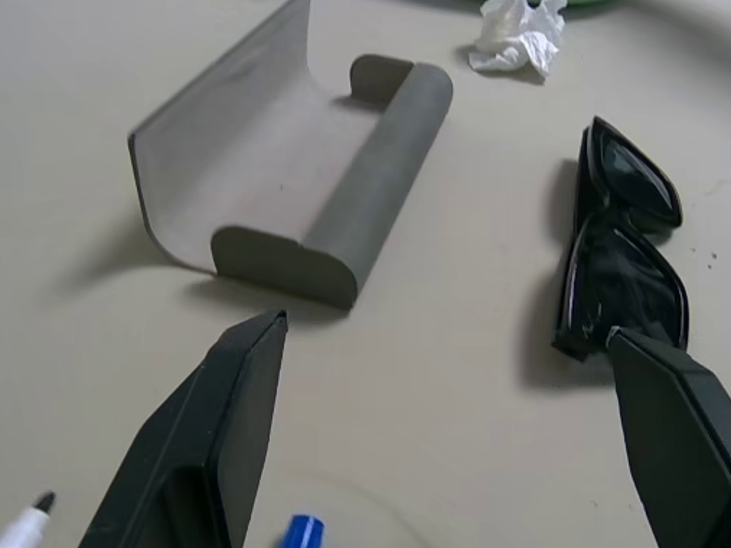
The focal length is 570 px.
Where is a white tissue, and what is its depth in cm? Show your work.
Position in the image: (521, 33)
Edges: (482, 27), (559, 35)
Size in the image = √((559 − 482)² + (35 − 27)²) = 77 px
Physical size ≈ 5.7 cm
Distance from the camera = focal length × physical size / size in the image = 570 × 5.7 / 77 = 42.2 cm
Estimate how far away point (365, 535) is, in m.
0.182
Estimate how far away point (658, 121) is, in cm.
36.3
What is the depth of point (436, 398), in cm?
21.8
